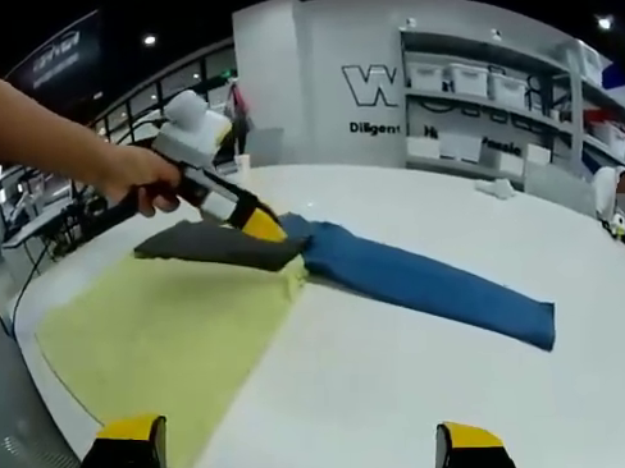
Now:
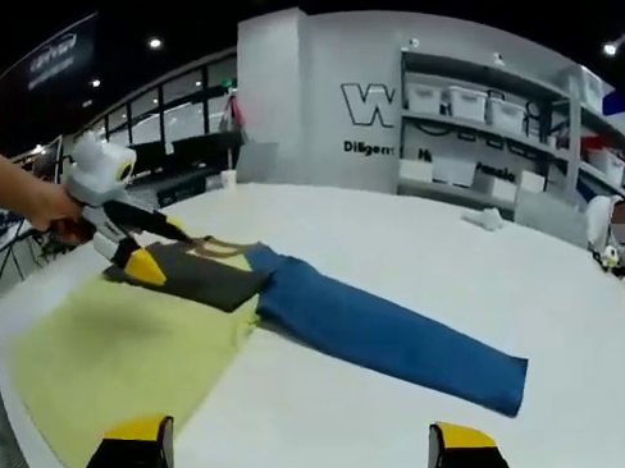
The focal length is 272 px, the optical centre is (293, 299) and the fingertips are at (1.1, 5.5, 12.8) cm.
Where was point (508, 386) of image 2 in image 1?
[540, 325]
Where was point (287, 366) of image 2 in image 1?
[343, 312]
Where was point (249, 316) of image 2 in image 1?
[297, 272]
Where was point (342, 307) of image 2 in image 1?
[383, 261]
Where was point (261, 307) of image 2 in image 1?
[309, 263]
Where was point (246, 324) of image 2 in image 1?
[296, 279]
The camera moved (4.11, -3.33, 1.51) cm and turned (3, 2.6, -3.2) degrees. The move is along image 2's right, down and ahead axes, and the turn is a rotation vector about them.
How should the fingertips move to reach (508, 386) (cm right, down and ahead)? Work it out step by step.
In image 1: (540, 325)
Lens distortion: too large to triangulate
Depth ~ 19.5 cm
Right of the camera ~ 21.3 cm
Down from the camera ~ 8.7 cm
Offset = (right, down, depth) - fingertips = (21.3, 8.7, 19.5) - (1.1, 5.5, 12.8) = (20.2, 3.2, 6.7) cm
Would the fingertips close on that exact spot? no
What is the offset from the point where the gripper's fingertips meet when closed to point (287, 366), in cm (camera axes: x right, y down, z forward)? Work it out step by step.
In image 1: (343, 312)
Lens distortion: small
Without the rotation = (343, 312) rotated by (-3, -2.6, 3.2) degrees = (329, 329)
Shift in x = 329 - 287 = 42 px
Pixels from centre = 329 - 293 = 36 px
Depth = (focal length * move right - pixels from centre * move ahead) / shift = (272 * 4.11 - 36 * 1.51) / 42 = (1117.92 - 54.36) / 42 = 1063.56 / 42 = 25.3 cm
Right of the camera ~ -0.5 cm
Down from the camera ~ 6.4 cm
Offset = (right, down, depth) - fingertips = (-0.5, 6.4, 25.3) - (1.1, 5.5, 12.8) = (-1.6, 0.9, 12.5) cm
Would the fingertips close on that exact spot? no
